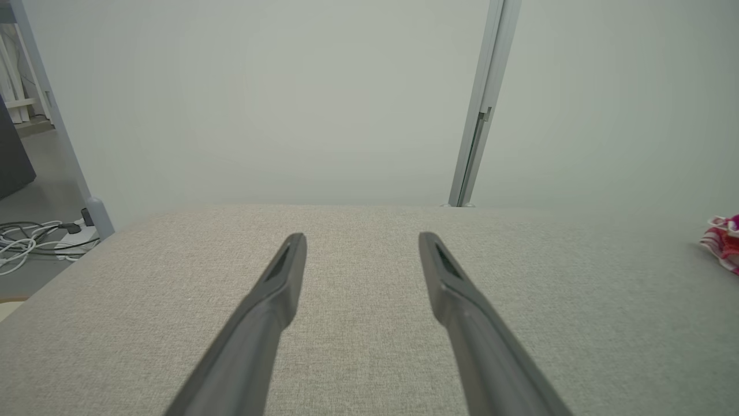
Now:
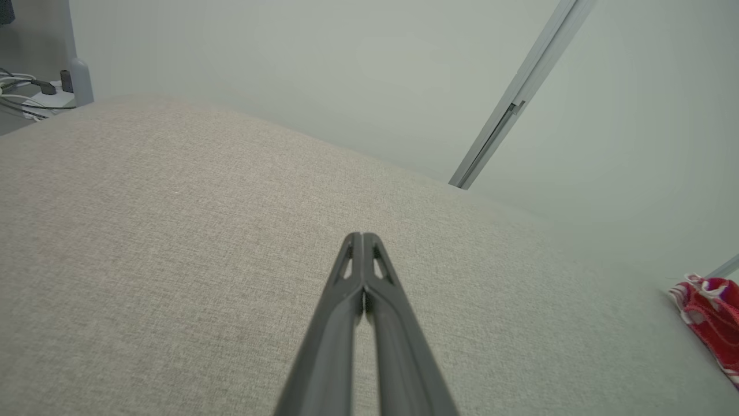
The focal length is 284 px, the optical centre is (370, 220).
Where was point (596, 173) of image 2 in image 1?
[587, 146]
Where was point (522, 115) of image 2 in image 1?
[493, 119]
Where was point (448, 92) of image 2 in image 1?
[417, 122]
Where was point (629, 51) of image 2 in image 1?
[570, 31]
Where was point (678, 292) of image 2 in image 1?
[709, 240]
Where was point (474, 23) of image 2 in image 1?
[418, 59]
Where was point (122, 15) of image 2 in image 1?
[121, 151]
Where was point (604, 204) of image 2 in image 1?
[609, 173]
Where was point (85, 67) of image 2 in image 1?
[100, 202]
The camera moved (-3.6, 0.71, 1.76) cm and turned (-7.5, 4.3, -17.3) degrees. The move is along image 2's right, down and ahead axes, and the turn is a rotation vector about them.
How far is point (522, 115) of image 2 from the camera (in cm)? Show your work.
Match in image 1: (493, 119)
Lens distortion: small
Without the rotation = (493, 119) rotated by (7.5, -4.3, 17.3) degrees = (504, 119)
Parallax in x = 504 − 522 = -18 px
Pixels from centre = 504 − 370 = 134 px
Depth = (focal length × move right − pixels from centre × move ahead) ÷ parallax = (284 × (-3.6) − 134 × 1.76) ÷ (-18) = (-1022.4 − 235.84) ÷ (-18) = -1258.24 ÷ (-18) = 69.9 cm
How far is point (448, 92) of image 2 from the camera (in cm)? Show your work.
Match in image 1: (417, 122)
Lens distortion: small
Without the rotation = (417, 122) rotated by (7.5, -4.3, 17.3) degrees = (431, 97)
Parallax in x = 431 − 448 = -17 px
Pixels from centre = 431 − 370 = 61 px
Depth = (focal length × move right − pixels from centre × move ahead) ÷ parallax = (284 × (-3.6) − 61 × 1.76) ÷ (-17) = (-1022.4 − 107.36) ÷ (-17) = -1129.76 ÷ (-17) = 66.5 cm
